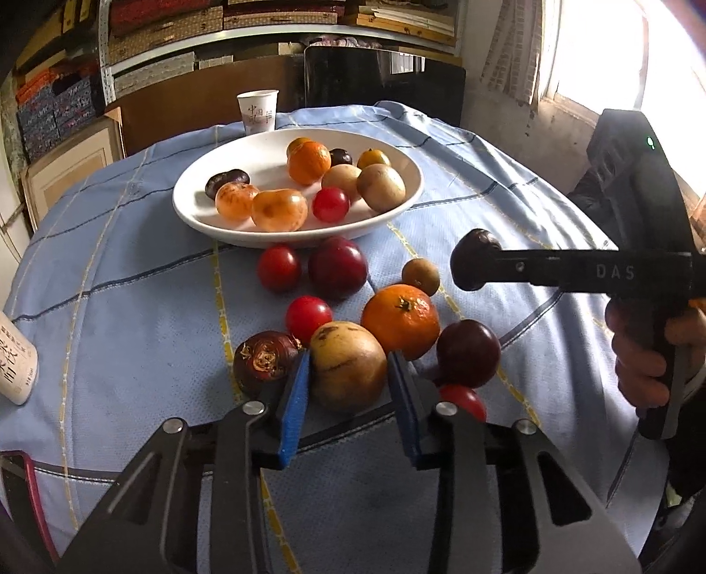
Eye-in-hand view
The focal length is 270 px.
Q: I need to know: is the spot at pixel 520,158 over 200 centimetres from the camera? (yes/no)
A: No
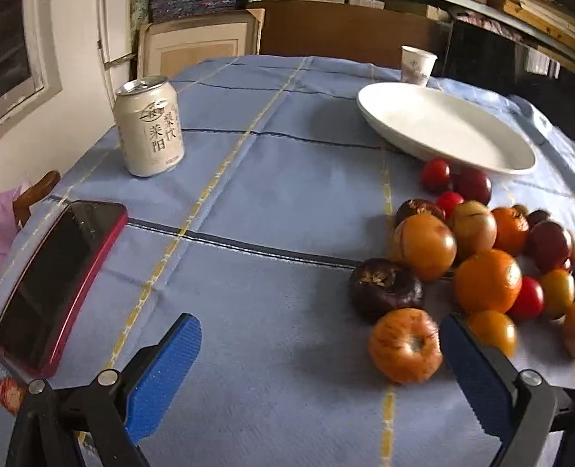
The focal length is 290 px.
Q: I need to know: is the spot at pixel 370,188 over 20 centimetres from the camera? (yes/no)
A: Yes
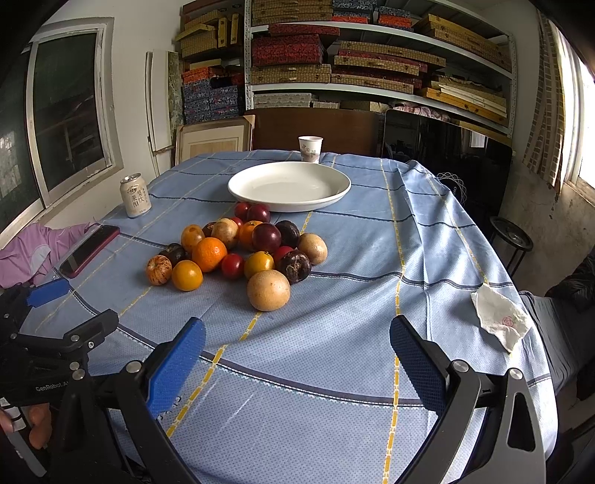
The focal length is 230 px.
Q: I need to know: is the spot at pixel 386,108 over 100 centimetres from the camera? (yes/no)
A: Yes
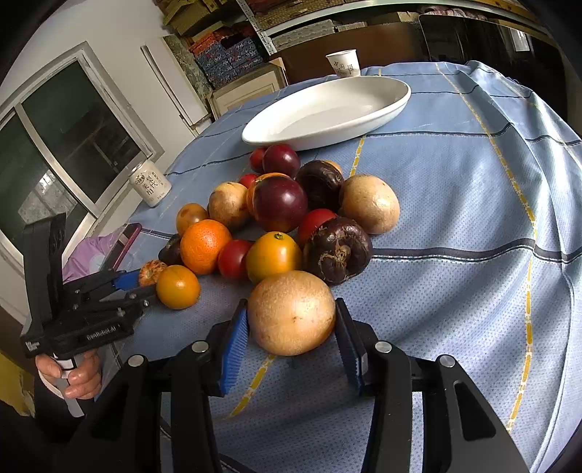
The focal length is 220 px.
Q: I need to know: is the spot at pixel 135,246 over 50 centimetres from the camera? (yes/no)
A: No
